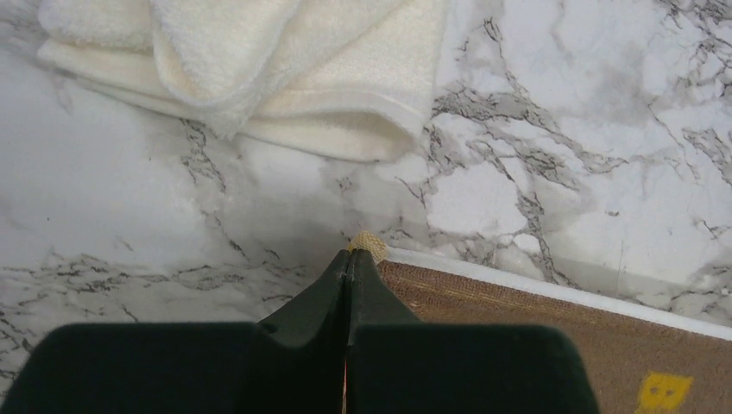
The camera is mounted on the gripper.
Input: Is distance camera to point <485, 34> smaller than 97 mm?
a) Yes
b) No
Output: b
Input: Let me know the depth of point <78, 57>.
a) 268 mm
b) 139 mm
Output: b
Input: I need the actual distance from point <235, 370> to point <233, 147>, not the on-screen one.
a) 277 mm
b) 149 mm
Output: b
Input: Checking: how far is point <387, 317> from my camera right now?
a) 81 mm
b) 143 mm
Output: a
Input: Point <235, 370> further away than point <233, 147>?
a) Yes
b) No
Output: b
